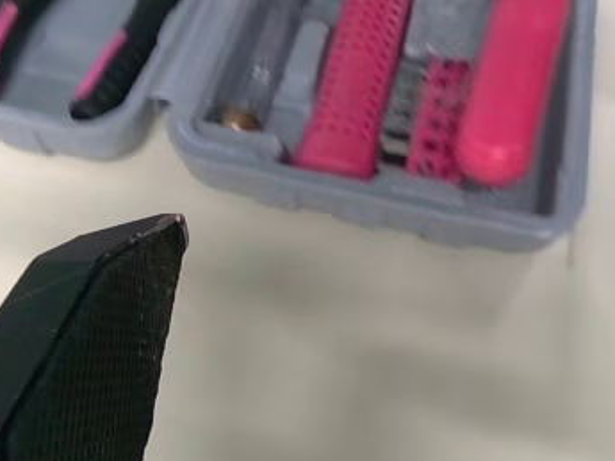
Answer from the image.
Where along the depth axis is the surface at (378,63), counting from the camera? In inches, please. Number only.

8.6

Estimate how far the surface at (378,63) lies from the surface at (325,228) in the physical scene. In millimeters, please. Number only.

58

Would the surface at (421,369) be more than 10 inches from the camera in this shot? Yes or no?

No

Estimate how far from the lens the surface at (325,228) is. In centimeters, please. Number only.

20.0

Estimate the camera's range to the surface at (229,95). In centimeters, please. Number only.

21.4

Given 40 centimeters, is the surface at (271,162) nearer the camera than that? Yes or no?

Yes

